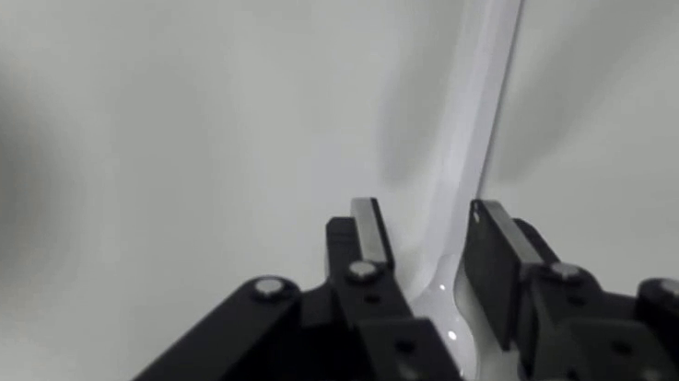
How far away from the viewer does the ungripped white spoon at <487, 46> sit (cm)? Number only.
16.9
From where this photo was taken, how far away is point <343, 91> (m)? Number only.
0.170
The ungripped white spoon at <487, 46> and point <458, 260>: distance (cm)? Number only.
6.2
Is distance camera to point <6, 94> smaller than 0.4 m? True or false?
true
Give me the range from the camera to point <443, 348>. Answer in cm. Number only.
9.7
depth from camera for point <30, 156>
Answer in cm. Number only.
17.0
